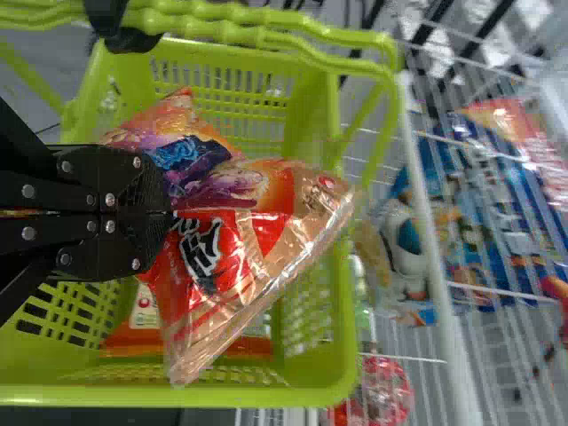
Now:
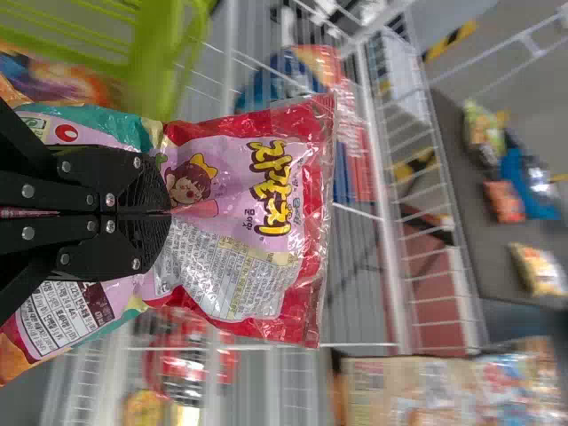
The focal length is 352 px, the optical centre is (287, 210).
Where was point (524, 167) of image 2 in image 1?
out of view
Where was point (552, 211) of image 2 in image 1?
out of view
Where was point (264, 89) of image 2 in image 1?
[436, 162]
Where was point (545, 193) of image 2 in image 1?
out of view
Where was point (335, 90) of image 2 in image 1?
[530, 147]
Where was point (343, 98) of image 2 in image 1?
[543, 154]
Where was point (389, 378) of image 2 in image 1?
out of view
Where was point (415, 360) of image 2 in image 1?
out of view
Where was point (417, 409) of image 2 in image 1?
out of view
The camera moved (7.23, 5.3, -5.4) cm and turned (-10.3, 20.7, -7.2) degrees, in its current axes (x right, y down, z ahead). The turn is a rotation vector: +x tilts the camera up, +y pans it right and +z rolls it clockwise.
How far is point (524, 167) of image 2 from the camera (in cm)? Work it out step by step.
In image 1: out of view, so can't triangulate
Estimated depth ≈ 143.7 cm
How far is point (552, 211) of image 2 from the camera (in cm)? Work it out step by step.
In image 1: out of view, so can't triangulate
Estimated depth ≈ 147.1 cm
